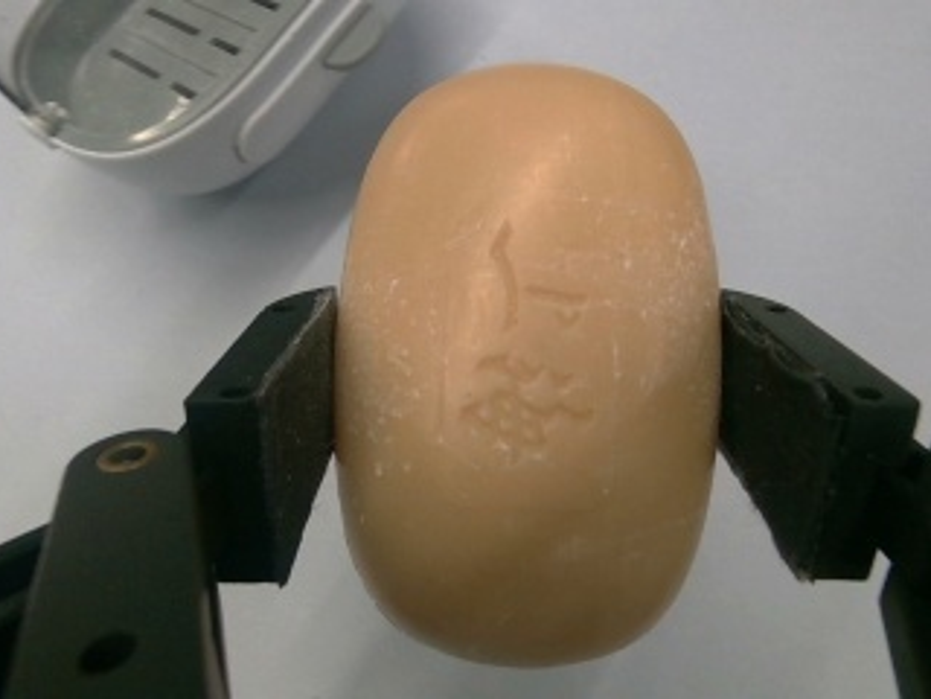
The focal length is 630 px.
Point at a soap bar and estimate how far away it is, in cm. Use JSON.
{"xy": [528, 388], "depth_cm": 8.3}
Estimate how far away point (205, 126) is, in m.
0.15
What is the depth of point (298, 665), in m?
0.17
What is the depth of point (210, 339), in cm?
19.0
